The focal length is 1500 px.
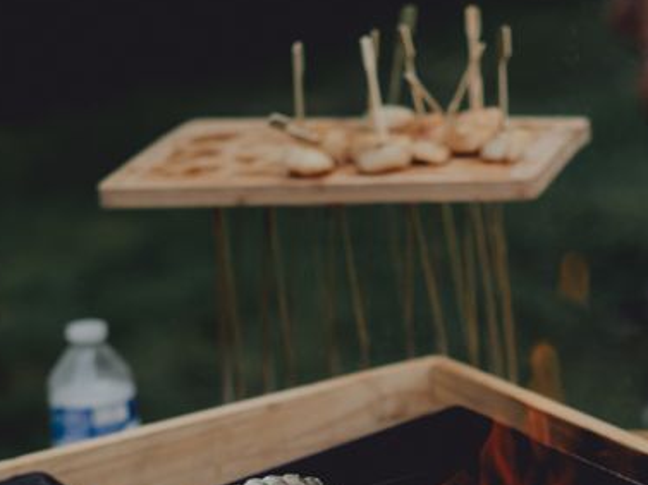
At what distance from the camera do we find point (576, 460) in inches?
103

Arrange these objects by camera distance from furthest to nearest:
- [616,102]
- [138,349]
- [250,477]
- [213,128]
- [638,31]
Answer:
[616,102] > [138,349] > [638,31] > [213,128] > [250,477]

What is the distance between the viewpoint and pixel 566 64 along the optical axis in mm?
11956

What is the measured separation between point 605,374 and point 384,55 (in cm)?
751

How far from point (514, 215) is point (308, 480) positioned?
5593mm

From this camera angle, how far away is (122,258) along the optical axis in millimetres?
7648

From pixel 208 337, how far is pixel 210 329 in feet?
0.47

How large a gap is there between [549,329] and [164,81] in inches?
251

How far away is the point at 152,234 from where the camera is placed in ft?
26.6

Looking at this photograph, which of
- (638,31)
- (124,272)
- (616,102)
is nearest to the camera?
(638,31)

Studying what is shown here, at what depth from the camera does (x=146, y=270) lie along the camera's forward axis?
24.3ft

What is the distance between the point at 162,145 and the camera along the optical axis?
3.44 meters

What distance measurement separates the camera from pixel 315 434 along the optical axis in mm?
2828

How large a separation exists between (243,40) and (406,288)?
9.59 m

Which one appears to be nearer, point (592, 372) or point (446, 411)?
point (446, 411)

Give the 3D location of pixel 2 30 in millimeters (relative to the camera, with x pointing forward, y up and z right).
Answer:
(11496, 1617, -2443)

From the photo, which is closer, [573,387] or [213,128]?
[213,128]

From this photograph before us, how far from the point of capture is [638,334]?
597 cm

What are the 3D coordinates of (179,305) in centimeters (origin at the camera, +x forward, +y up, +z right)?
(683, -28, -65)

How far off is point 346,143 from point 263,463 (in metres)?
0.75

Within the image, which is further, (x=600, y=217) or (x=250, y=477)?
(x=600, y=217)

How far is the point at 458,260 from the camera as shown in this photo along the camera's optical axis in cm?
325

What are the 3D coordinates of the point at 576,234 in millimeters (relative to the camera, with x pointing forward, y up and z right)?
(7586, 39, 1288)
